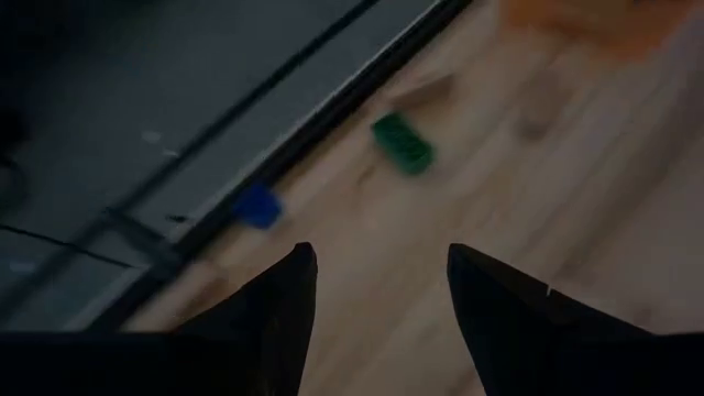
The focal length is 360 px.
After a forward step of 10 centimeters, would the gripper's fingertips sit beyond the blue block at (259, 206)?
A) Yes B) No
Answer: B
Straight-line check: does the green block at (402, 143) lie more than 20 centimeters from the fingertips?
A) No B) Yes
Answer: B
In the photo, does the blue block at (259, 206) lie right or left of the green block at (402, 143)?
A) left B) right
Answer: A
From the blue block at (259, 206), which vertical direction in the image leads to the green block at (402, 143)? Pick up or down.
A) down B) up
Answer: B
